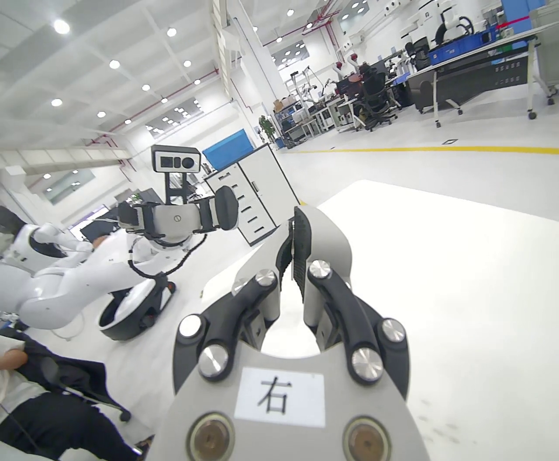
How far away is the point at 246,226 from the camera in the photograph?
7.397 feet

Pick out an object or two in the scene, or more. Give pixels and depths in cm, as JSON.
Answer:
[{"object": "white drawer cabinet", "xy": [257, 192], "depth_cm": 216.8}]

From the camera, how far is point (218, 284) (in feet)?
1.96

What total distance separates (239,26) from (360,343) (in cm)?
583.6

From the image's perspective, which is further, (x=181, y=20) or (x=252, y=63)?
(x=252, y=63)

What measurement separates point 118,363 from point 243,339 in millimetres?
2740

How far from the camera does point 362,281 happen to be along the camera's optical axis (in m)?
0.33

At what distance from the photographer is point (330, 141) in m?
5.10

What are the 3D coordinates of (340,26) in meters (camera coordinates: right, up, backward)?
(1.796, 5.651, -5.838)

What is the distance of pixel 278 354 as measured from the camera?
30.2 cm

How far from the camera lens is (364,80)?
396.5 centimetres

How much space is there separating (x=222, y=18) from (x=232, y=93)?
2.48 metres

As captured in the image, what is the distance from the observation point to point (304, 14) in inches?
216.84

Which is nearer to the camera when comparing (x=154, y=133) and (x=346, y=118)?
(x=346, y=118)

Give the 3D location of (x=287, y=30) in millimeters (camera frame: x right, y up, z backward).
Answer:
(221, 5466, -5813)

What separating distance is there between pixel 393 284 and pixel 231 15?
5671mm

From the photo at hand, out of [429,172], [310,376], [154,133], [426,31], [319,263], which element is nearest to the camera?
[310,376]

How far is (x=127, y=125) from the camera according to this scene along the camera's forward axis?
5495mm
